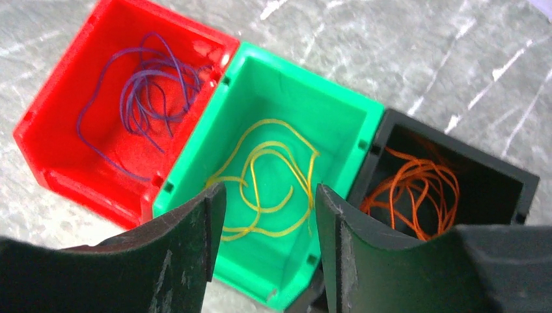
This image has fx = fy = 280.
How close are the fingertips to the red bin at (65, 189), distance-wise?
Something like 20.1 centimeters.
am I lined up on the green bin at (312, 111) to within 2 centimeters
No
In which direction and by how much should the end effector translate sideways to align with the black bin at (501, 195)?
17.3 centimeters to the right to line up with the black bin at (501, 195).
what's the forward distance to the black bin at (501, 195) from the fingertips along the gripper's pointing direction
Around 3.2 centimeters to go.
